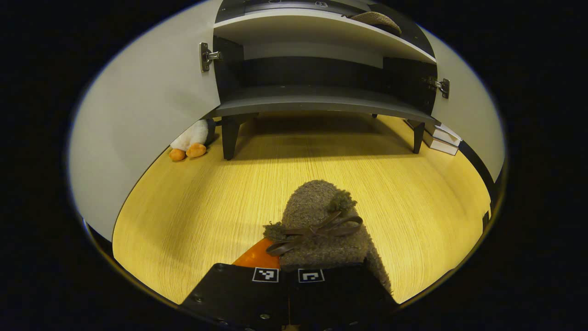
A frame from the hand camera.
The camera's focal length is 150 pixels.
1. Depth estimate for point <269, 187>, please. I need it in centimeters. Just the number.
22.3
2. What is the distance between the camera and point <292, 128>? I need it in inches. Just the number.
14.4
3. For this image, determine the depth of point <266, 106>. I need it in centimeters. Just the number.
18.2
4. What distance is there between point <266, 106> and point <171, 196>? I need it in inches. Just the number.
10.0
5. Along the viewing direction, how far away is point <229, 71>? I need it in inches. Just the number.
9.3
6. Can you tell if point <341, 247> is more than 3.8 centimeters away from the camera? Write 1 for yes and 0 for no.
1
